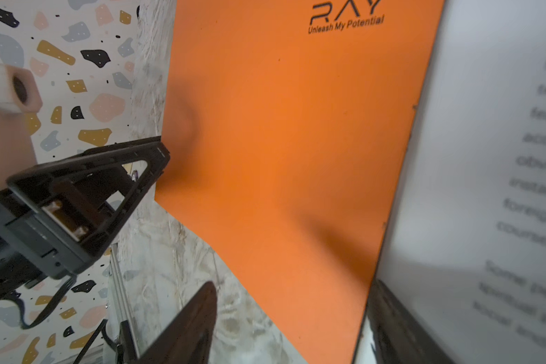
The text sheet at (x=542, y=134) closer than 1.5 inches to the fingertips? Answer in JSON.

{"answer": false}

